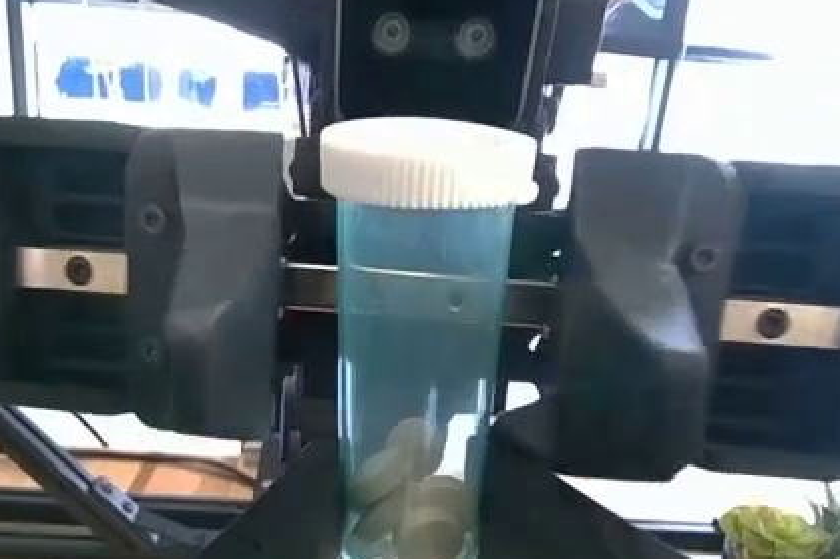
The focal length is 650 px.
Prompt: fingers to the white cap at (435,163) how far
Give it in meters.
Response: 0.053 meters

